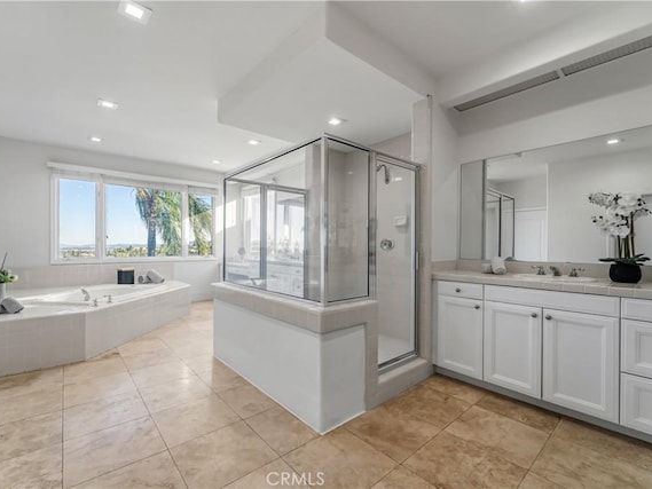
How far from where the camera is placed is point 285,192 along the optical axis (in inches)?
111

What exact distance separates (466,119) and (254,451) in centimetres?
310

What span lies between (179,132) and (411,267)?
3279 millimetres

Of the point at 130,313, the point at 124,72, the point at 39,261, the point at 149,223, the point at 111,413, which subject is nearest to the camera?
the point at 111,413

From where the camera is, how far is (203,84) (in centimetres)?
271

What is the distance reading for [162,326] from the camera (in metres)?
4.03

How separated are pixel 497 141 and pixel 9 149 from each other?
5862 millimetres

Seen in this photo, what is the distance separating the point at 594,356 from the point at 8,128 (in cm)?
615

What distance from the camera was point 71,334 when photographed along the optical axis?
109 inches

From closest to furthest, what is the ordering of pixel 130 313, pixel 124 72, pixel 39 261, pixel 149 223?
pixel 124 72, pixel 130 313, pixel 39 261, pixel 149 223

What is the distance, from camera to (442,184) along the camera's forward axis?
9.18 ft

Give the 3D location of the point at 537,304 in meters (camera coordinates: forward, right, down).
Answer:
(2.13, 1.41, 0.40)

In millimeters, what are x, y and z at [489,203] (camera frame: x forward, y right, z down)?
(2832, 1461, -368)

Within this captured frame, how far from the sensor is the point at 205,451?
164 centimetres

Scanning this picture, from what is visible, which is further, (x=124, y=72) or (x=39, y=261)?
(x=39, y=261)

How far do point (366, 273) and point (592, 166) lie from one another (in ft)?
6.00

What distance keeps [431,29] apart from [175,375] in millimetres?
3244

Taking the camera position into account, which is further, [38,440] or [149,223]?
[149,223]

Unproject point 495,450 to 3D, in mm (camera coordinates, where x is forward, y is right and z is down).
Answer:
(1720, 918, 1120)

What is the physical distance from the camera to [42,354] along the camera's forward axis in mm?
2643

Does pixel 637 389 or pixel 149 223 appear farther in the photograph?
pixel 149 223

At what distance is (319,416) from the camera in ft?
6.02

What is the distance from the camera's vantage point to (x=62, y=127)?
12.1ft
